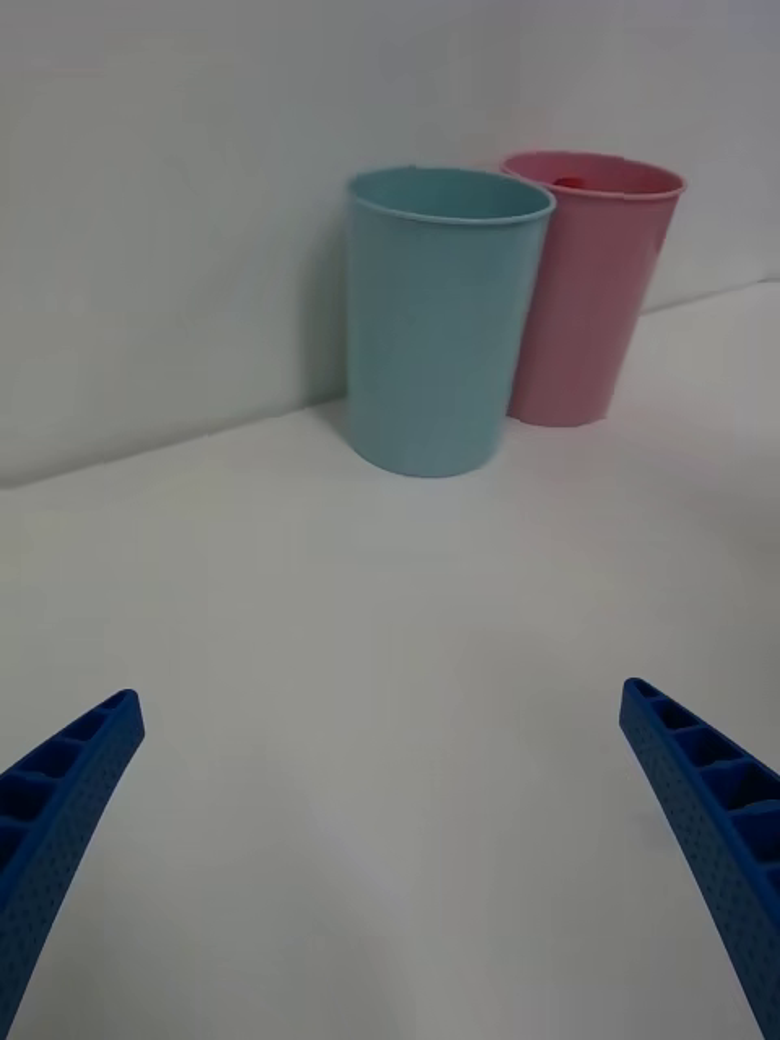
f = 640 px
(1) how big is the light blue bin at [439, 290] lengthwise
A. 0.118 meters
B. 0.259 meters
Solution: B.
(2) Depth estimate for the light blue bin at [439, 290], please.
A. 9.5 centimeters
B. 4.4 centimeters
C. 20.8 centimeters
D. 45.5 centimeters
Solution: D.
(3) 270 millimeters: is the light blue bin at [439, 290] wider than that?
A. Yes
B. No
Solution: B.
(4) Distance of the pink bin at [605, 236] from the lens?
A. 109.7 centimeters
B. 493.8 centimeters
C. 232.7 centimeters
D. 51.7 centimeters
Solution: D.
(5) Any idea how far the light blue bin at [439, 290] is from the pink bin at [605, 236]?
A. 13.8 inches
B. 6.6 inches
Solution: B.
